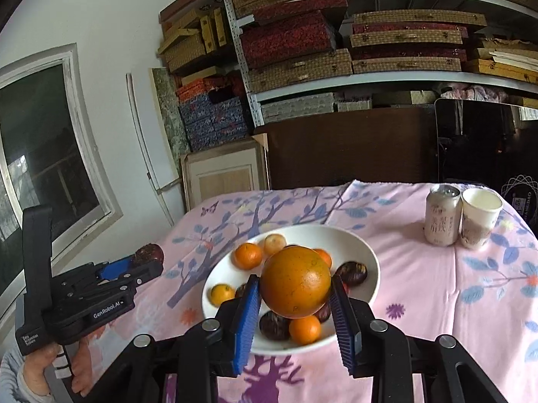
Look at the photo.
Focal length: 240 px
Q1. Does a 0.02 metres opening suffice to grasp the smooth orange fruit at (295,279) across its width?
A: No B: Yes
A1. A

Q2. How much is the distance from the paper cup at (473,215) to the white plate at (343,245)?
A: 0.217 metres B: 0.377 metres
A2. A

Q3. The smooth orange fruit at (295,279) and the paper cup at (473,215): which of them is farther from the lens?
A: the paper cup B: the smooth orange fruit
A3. A

